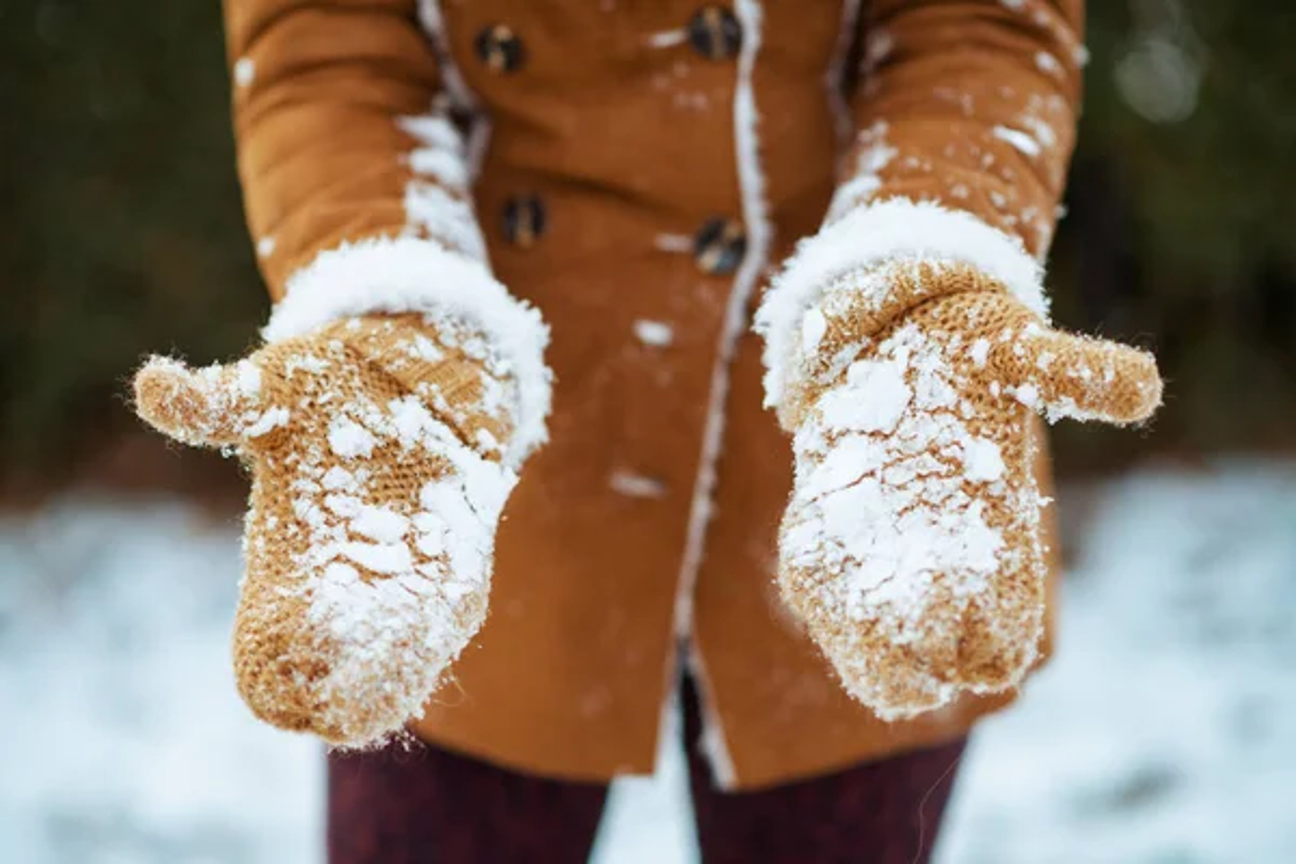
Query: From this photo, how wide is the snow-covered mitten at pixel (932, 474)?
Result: 0.10 metres
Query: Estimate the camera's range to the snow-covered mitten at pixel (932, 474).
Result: 0.70 metres
